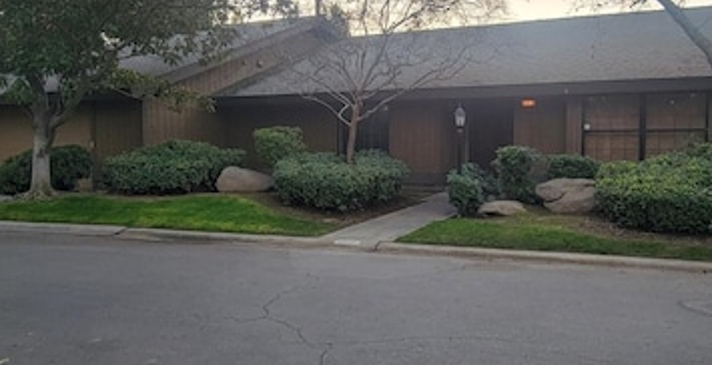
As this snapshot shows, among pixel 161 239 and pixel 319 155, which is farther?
pixel 319 155

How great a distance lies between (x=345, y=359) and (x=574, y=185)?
7451 millimetres

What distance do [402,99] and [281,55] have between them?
557 centimetres

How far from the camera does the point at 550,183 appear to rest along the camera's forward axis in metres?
11.0

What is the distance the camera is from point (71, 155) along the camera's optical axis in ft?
56.9

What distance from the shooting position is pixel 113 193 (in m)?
15.7

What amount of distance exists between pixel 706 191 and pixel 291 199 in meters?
7.77

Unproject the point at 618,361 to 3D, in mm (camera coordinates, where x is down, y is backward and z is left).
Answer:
(1288, -4174, -1876)

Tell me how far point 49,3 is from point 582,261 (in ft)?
34.3

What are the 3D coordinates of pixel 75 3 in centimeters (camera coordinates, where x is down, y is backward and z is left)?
(-325, -1230, 495)

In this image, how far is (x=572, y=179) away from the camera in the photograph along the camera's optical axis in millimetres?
11214

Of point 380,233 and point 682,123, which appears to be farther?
point 682,123

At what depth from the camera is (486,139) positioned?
1643 centimetres

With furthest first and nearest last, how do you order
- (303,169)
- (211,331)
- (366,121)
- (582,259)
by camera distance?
(366,121) → (303,169) → (582,259) → (211,331)

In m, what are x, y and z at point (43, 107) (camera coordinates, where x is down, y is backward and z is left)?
(-1.68, -15.32, 6.82)

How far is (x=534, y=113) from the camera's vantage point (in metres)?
15.1

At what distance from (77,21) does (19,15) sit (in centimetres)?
93

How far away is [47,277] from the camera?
796 cm

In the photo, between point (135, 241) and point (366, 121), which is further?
point (366, 121)

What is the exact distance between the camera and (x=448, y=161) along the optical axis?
16.5 metres

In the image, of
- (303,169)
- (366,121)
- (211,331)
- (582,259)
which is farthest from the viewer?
(366,121)

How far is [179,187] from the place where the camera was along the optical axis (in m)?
14.8

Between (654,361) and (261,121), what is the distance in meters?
15.9
